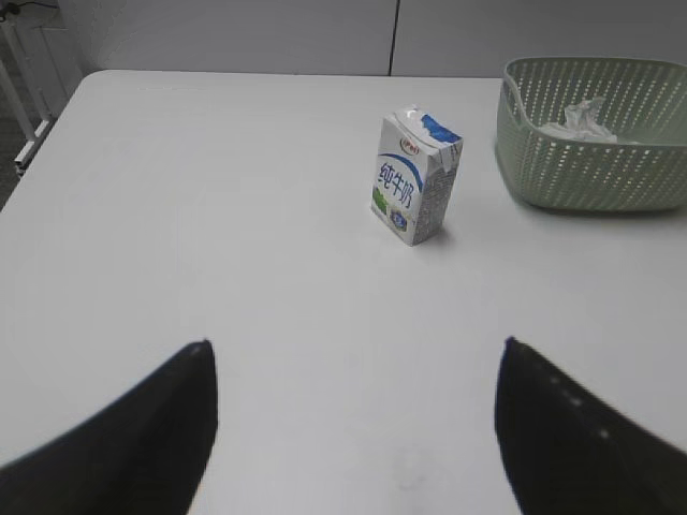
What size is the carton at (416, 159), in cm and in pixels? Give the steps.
True span ≈ 11.5 cm
Endpoints: (401, 238), (426, 113)
Span in the image = √((426 − 401)² + (238 − 113)²) = 127 px
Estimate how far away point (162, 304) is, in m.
0.424
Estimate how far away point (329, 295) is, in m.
0.439
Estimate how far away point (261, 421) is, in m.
0.357
